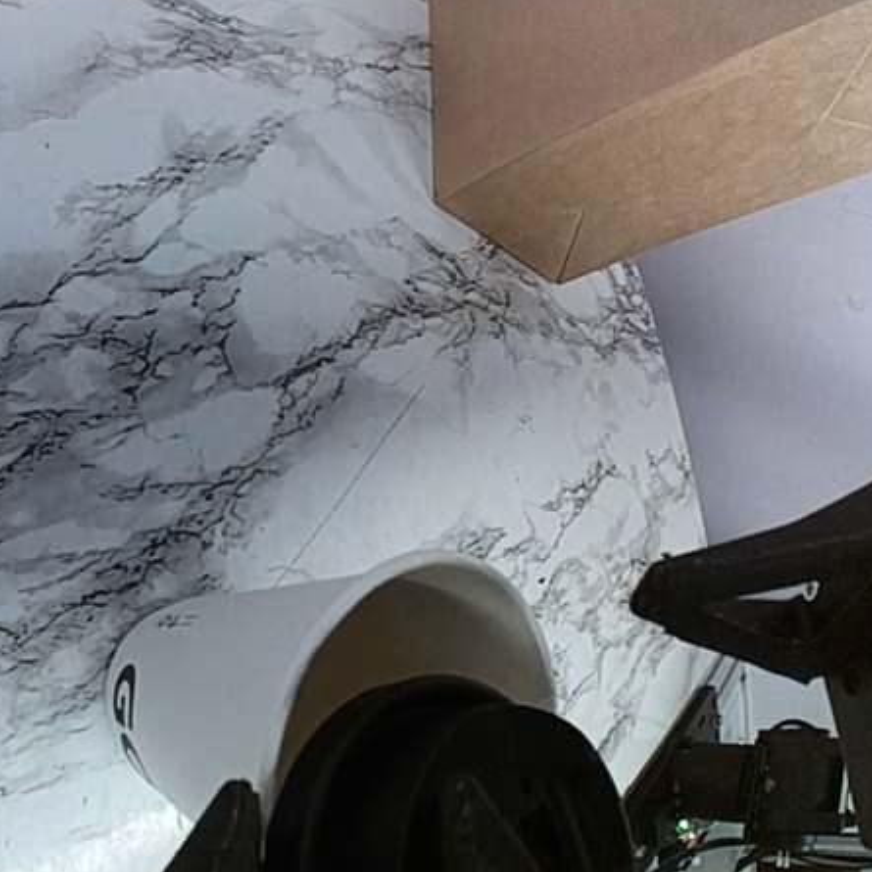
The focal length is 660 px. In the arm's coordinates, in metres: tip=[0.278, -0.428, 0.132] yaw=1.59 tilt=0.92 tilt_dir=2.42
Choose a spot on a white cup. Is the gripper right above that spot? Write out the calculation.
White cup: at (220, 684)
Where the gripper would land: (349, 806)
Offset right in the picture ≈ -0.002 m
Offset up in the picture ≈ 0.016 m
Picture right, in the arm's axes = (cos(yaw), sin(yaw)) = (cos(1.59), sin(1.59)) = (-0.019, 1.000)
Picture up, in the arm's axes = (-sin(yaw), cos(yaw)) = (-1.000, -0.019)
Move = offset right * picture right + offset up * picture up = -0.002 * (-0.019, 1.000) + 0.016 * (-1.000, -0.019) = (-0.016, -0.002) m
New position = tip + move = (0.278, -0.428) + (-0.016, -0.002) = (0.262, -0.430) m
Length of the move = sqrt((-0.016)^2 + (-0.002)^2) = 0.016 m
Lined up (within 0.02 m)? 0.016 < 0.02, so yes
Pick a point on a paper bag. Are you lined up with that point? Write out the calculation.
Paper bag: at (620, 116)
Where the gripper would land: (349, 806)
Offset right in the picture ≈ 0.172 m
Offset up in the picture ≈ 0.233 m
Picture right, in the arm's axes = (cos(yaw), sin(yaw)) = (cos(1.59), sin(1.59)) = (-0.019, 1.000)
Picture up, in the arm's axes = (-sin(yaw), cos(yaw)) = (-1.000, -0.019)
Move = offset right * picture right + offset up * picture up = 0.172 * (-0.019, 1.000) + 0.233 * (-1.000, -0.019) = (-0.236, 0.168) m
New position = tip + move = (0.278, -0.428) + (-0.236, 0.168) = (0.042, -0.260) m
Length of the move = sqrt((-0.236)^2 + 0.168^2) = 0.290 m
Lined up (within 0.02 m)? 0.290 >= 0.02, so no
